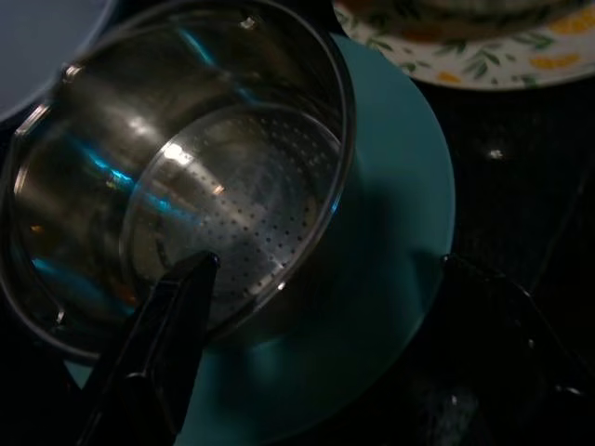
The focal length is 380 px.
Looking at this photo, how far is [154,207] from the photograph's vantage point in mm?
184

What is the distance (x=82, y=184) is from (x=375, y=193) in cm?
14.2

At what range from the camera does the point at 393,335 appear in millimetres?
132

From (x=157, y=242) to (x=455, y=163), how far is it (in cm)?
14.5

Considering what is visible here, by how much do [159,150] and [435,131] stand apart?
0.130m

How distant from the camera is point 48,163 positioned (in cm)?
17.0

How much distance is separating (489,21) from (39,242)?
22.7 centimetres

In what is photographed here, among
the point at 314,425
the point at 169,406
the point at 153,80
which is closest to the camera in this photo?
the point at 169,406

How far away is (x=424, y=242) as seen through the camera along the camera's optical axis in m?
0.139

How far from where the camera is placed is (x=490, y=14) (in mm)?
181

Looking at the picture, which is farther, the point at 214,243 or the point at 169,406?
the point at 214,243

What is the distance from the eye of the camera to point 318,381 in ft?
0.442

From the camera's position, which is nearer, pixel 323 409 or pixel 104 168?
pixel 323 409

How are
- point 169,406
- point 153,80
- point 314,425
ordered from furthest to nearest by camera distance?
point 153,80 > point 314,425 > point 169,406

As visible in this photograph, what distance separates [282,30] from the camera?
0.476 ft

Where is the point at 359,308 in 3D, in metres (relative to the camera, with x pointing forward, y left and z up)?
(0.141, -0.022, -0.034)

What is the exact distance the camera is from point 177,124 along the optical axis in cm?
18.5

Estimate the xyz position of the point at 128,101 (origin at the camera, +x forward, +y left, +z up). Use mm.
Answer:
(180, 82, 55)

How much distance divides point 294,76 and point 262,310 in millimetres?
101

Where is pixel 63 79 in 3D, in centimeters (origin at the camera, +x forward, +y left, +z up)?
(15.0, 9.5, 5.5)

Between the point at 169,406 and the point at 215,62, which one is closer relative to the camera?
the point at 169,406

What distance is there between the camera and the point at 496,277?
0.085 metres

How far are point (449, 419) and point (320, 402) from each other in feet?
0.151
